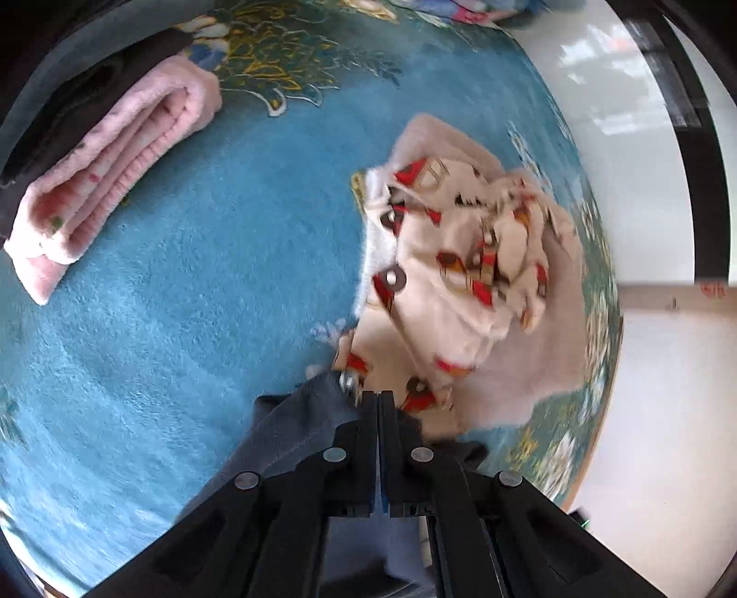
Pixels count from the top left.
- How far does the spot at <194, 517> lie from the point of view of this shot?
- 4.7 cm
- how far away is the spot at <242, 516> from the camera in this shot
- 5.2 cm
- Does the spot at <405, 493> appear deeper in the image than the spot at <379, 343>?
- No
